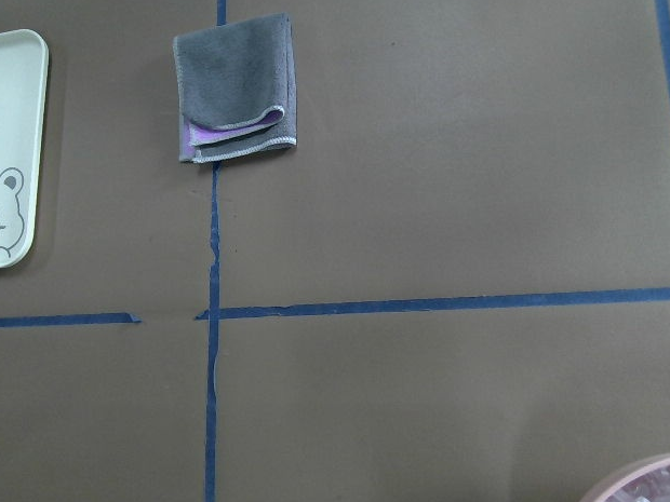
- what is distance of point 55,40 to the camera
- About 21.9 inches.
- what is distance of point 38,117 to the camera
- About 21.0 inches.
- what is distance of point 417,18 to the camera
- About 18.4 inches.
